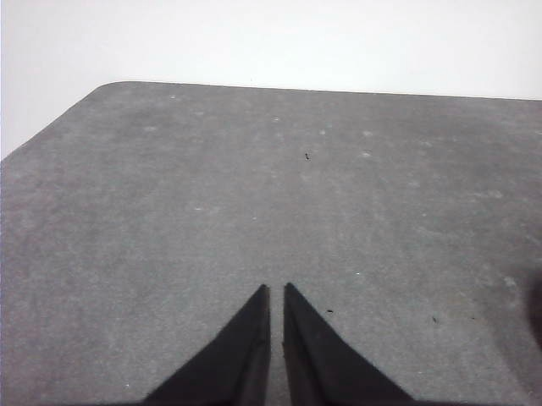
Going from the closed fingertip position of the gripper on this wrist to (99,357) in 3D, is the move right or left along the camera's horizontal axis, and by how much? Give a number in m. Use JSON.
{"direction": "left", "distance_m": 0.108}

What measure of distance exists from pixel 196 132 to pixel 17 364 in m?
0.359

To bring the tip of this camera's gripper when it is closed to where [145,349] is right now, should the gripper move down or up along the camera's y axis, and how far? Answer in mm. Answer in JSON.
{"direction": "down", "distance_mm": 61}

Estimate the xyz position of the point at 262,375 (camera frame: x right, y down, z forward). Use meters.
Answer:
(-0.004, 0.046, 0.103)

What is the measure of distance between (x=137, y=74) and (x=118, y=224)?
1.412 ft

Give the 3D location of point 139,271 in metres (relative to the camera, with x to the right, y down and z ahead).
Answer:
(-0.105, 0.053, 0.295)

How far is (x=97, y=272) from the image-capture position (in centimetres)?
29.2

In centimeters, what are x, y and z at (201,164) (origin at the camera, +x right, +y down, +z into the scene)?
(-8.7, -4.5, 44.7)

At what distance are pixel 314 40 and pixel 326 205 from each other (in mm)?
390

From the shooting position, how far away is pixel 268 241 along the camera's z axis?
33.4cm

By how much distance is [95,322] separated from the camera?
254mm

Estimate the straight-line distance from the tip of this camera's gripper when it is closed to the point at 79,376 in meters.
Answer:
0.166

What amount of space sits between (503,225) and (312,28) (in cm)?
44.7

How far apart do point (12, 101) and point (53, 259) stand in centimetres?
54.6

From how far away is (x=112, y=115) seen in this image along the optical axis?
0.562 meters

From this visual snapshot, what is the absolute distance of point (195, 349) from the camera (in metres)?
0.240

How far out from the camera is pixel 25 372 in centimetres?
22.1

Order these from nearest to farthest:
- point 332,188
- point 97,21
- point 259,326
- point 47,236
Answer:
point 259,326 → point 47,236 → point 332,188 → point 97,21

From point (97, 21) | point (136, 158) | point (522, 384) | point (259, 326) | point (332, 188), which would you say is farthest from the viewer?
point (97, 21)

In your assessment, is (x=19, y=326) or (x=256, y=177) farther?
(x=256, y=177)

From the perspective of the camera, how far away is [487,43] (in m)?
0.668

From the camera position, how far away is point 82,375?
8.76 inches

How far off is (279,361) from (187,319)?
0.225 feet

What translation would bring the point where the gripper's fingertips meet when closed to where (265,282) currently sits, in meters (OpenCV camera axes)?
(-0.010, 0.031, 0.168)

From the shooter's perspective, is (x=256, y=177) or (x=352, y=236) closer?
(x=352, y=236)

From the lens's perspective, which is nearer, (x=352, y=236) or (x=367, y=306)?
(x=367, y=306)

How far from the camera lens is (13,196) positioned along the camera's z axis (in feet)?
1.219
